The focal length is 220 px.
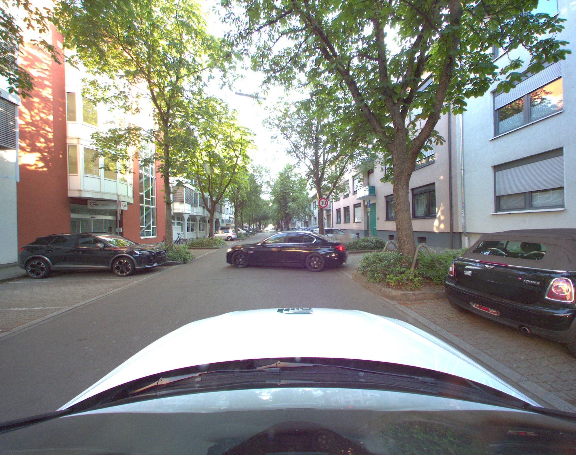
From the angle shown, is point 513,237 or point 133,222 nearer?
point 513,237

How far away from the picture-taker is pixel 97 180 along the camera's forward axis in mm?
12558

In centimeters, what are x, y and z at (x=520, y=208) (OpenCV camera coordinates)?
(839, -65, 792)

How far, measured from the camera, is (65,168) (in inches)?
461

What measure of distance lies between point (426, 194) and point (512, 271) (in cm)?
1215

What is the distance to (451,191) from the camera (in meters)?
10.6

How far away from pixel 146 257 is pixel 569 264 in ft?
33.1

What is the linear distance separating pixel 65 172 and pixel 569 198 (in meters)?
21.4

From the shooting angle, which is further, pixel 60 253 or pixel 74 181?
pixel 74 181

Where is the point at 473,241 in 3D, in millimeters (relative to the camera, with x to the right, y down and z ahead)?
(3048, 250, 3611)

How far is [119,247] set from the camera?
772cm

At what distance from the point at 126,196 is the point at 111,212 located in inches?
118

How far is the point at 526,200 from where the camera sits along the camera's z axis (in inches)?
304

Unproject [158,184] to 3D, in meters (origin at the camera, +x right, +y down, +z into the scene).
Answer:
(-13.20, -4.05, 21.33)

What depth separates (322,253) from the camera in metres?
7.49

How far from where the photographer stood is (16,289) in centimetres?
603

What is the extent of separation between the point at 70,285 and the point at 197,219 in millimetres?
26700

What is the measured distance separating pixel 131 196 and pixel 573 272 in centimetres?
1965

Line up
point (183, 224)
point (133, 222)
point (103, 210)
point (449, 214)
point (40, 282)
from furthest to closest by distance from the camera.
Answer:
point (183, 224) → point (133, 222) → point (103, 210) → point (449, 214) → point (40, 282)

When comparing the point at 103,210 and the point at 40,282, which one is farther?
the point at 103,210

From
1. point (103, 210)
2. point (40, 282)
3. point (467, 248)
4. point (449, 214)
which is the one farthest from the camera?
point (103, 210)

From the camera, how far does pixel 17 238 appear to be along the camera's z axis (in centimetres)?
914

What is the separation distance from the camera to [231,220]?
193ft
